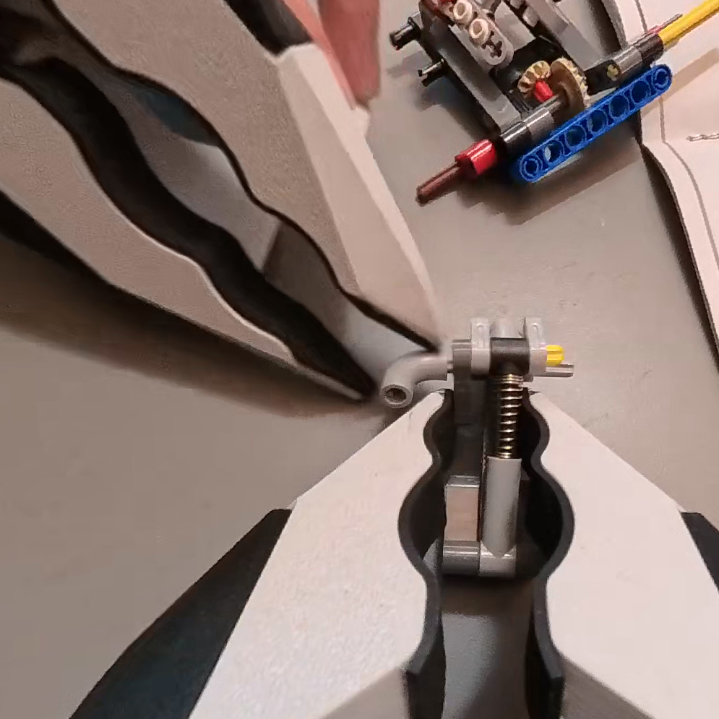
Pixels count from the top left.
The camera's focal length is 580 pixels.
> Work out how far the surface at (418, 487) is from the camera's viewpoint. Reply in plain English.
In this image, the depth of the surface at (418, 487) is roughly 9.7cm.
> Of the surface at (458, 679) and the surface at (123, 300), which lies nearer to the camera? Reply in plain English.
Between the surface at (123, 300) and the surface at (458, 679), the nearer to the camera turns out to be the surface at (458, 679).
> Check whether the distance from the camera to the surface at (699, 48) is below 9cm.
nope
> does the surface at (553, 365) exceed 23cm in distance from the camera
nope
